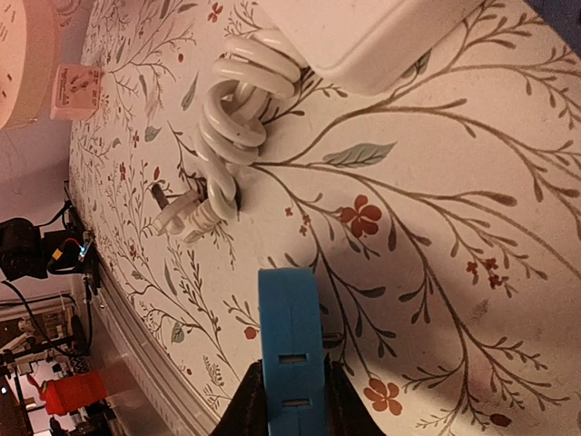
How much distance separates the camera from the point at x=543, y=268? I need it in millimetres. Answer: 68
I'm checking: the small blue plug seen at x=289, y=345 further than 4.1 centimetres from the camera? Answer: yes
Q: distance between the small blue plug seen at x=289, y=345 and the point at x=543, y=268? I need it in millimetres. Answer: 76
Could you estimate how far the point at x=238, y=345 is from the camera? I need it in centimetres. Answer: 16.6
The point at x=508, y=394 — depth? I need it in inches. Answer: 2.9
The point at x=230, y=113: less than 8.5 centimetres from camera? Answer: no
